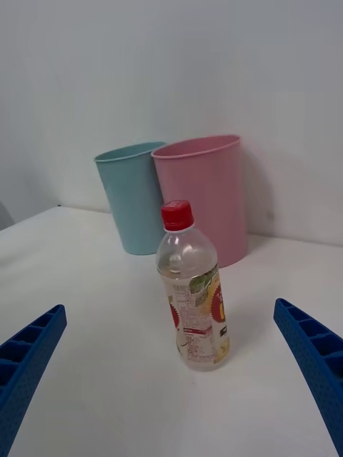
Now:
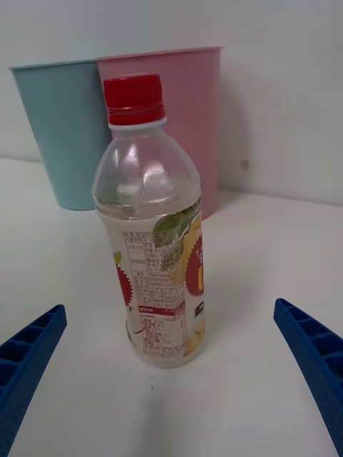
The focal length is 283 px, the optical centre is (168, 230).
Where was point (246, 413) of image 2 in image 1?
[253, 401]
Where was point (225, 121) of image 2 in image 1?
[251, 183]
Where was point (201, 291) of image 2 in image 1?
[223, 319]
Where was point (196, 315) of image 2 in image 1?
[221, 335]
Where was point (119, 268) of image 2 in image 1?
[171, 305]
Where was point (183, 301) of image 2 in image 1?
[210, 325]
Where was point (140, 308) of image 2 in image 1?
[184, 329]
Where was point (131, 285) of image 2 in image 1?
[178, 315]
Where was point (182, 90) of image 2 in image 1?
[212, 175]
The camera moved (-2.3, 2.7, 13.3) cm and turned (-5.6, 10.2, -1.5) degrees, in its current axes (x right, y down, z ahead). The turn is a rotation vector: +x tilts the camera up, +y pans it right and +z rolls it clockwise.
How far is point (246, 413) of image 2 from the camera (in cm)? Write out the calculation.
In image 1: (253, 401)
Lens distortion: small
Without the rotation = (253, 401) rotated by (5.6, -10.2, 1.5) degrees = (194, 362)
Disparity in x = 194 - 246 = -52 px
Pixels from centre = 194 - 168 = 26 px
Depth = (focal length * move right - pixels from centre * move ahead) / disparity = (283 * (-2.3) - 26 * 13.3) / (-52) = (-650.9 - 345.8) / (-52) = -996.7 / (-52) = 19.2 cm
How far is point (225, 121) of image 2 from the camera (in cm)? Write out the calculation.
In image 1: (251, 183)
Lens distortion: small
Without the rotation = (251, 183) rotated by (5.6, -10.2, 1.5) degrees = (201, 158)
Disparity in y = 158 - 121 = 37 px
Pixels from centre = 158 - 230 = -72 px
Depth = (focal length * move down - pixels from centre * move ahead) / disparity = (283 * 2.7 - (-72) * 13.3) / 37 = (764.1 - (-957.6)) / 37 = 1721.7 / 37 = 46.5 cm
